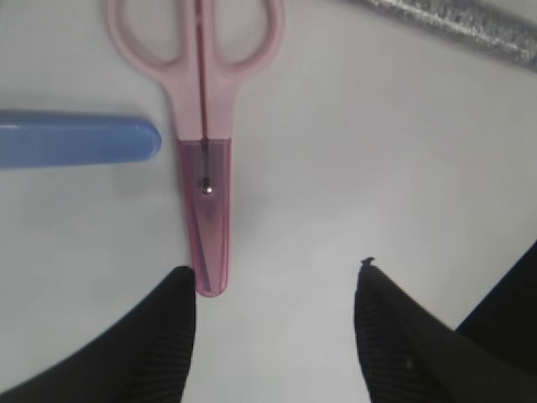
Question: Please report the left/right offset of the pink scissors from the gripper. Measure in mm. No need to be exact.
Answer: Probably 25 millimeters left.

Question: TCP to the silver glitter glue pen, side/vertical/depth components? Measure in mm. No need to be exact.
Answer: 77 millimeters right, 72 millimeters up and 59 millimeters forward to get there.

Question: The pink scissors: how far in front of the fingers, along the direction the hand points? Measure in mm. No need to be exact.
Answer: Looks like 39 millimeters.

